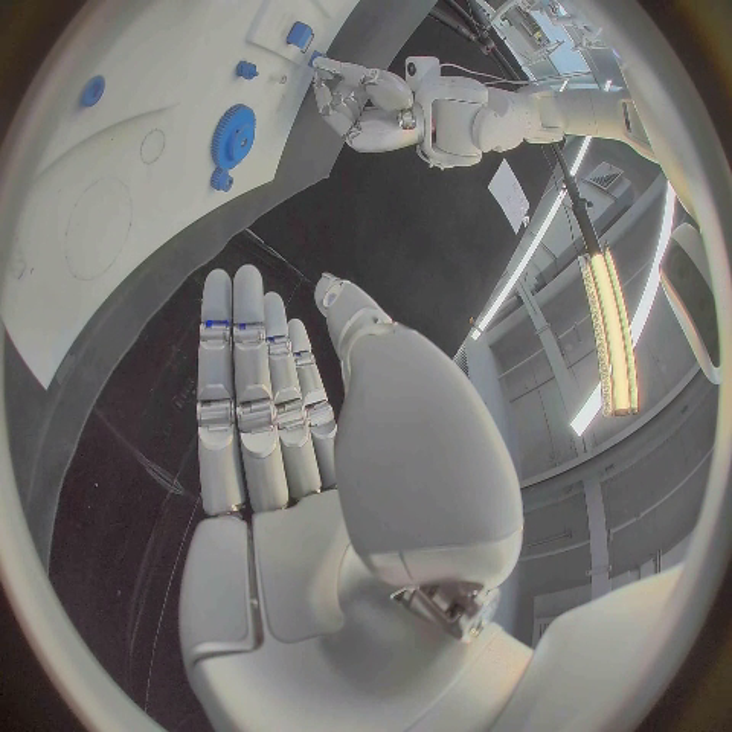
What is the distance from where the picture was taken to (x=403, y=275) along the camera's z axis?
1.069m

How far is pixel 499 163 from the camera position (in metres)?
0.767

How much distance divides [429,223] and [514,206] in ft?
1.861

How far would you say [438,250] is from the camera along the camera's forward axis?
39.67 inches

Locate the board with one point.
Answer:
[92,246]

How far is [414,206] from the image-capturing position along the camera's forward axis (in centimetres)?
90.7

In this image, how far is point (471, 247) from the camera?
0.992 metres

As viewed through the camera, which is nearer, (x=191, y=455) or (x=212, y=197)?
(x=212, y=197)

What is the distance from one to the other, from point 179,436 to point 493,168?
1.717 m

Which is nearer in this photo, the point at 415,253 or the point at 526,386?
the point at 415,253

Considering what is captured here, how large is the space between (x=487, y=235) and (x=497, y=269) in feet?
0.621

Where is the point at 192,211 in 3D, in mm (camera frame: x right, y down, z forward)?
(-187, -140, 162)

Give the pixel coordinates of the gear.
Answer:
(232, 134)

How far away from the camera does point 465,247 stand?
0.993m

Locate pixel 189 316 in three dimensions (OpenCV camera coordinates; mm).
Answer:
(-658, -153, 634)

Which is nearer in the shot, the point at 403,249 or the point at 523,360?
the point at 403,249

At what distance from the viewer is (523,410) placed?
2.179 metres

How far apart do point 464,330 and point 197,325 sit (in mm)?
1431

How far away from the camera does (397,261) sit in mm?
1036
